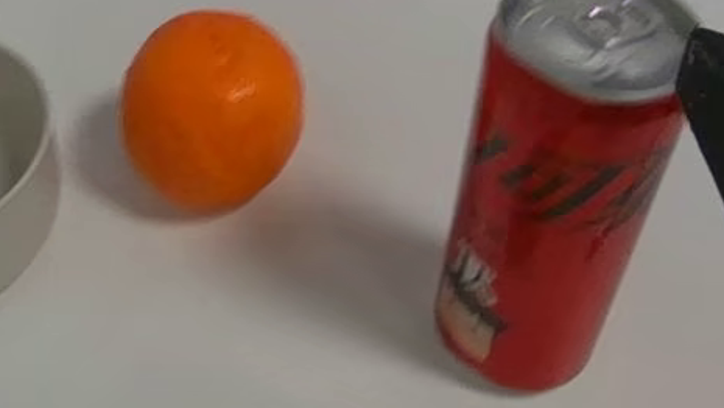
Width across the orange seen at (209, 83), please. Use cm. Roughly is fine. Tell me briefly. 7 cm, roughly.
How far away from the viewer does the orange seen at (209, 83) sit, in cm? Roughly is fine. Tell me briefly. 37 cm.
